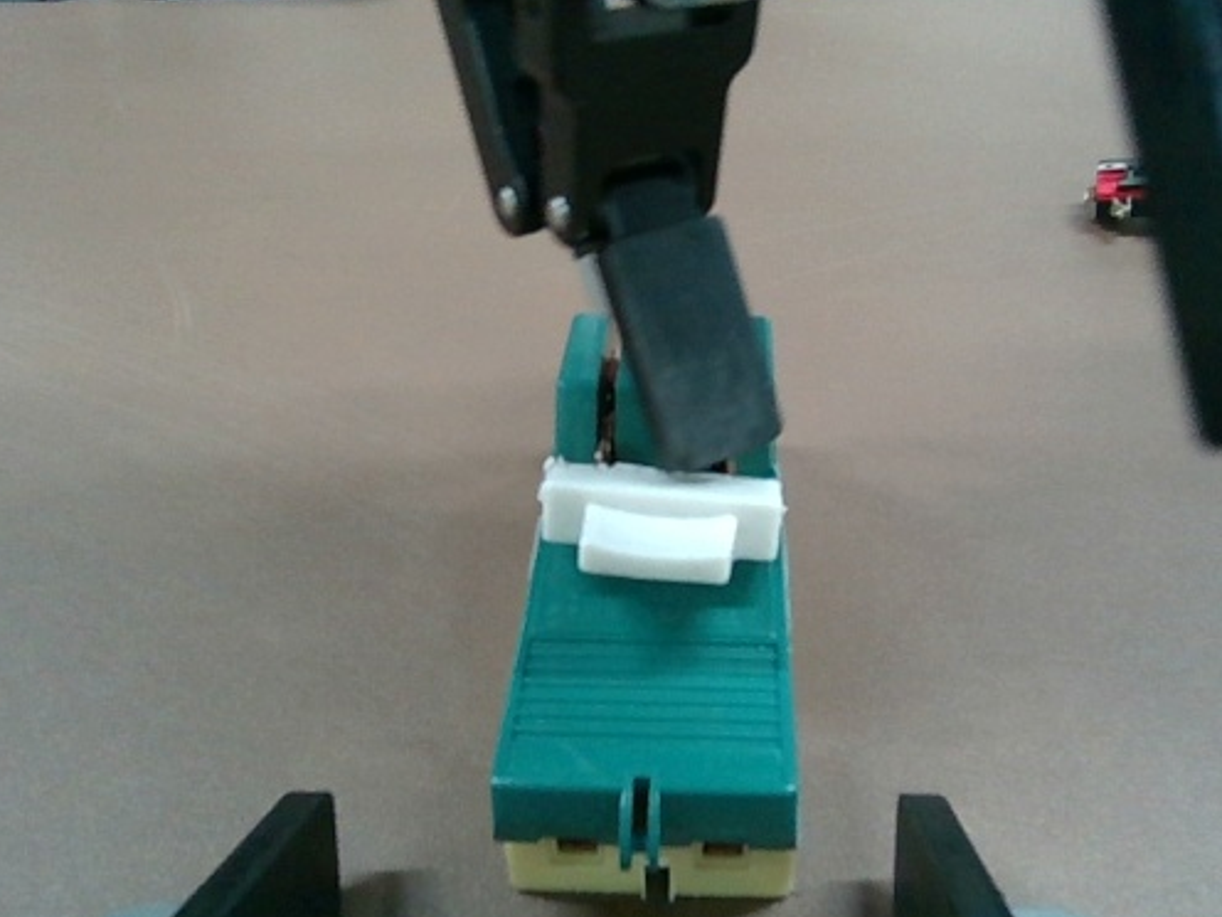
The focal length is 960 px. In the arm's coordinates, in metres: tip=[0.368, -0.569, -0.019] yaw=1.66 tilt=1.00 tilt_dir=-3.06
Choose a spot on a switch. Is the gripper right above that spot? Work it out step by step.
Switch: at (651, 679)
Where the gripper would land: (617, 852)
Gap right in the picture ~ 0.007 m
Gap up in the picture ~ 0.005 m
Picture right, in the arm's axes = (cos(yaw), sin(yaw)) = (cos(1.66), sin(1.66)) = (-0.089, 0.996)
Picture up, in the arm's axes = (-sin(yaw), cos(yaw)) = (-0.996, -0.089)
Move = gap right * picture right + gap up * picture up = 0.007 * (-0.089, 0.996) + 0.005 * (-0.996, -0.089) = (-0.006, 0.007) m
New position = tip + move = (0.368, -0.569) + (-0.006, 0.007) = (0.362, -0.562) m
Distance to move = sqrt((-0.006)**2 + 0.007**2) = 0.009 m
Lined up (within 0.02 m)? 0.009 < 0.02, so yes
